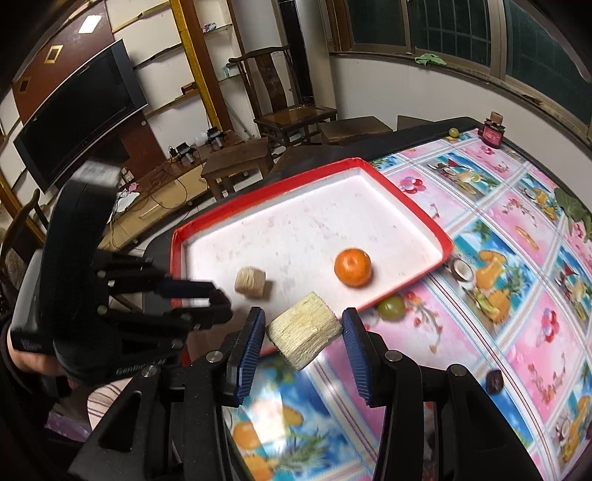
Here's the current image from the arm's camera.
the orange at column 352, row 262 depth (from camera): 0.21 metres
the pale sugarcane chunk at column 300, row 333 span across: 0.03 metres
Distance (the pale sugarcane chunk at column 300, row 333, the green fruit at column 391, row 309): 0.12 metres
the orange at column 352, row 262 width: 0.04 metres
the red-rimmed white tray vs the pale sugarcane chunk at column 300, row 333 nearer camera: The pale sugarcane chunk
